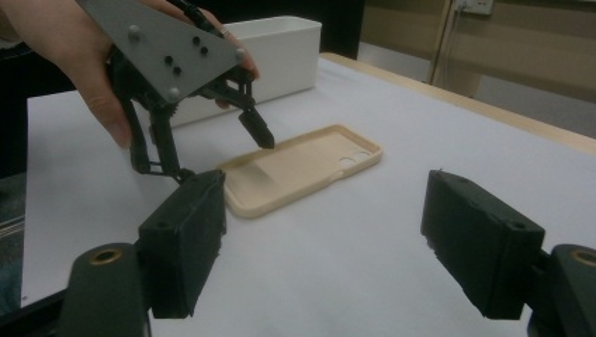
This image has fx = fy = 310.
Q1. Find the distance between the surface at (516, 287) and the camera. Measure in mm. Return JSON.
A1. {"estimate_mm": 70}

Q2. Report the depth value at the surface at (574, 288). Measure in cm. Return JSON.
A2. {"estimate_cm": 5.4}

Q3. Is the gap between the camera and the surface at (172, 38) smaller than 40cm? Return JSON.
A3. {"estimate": true}

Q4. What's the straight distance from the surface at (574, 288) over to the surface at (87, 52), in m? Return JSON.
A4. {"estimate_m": 0.263}

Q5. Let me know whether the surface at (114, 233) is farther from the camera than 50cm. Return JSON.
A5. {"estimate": false}

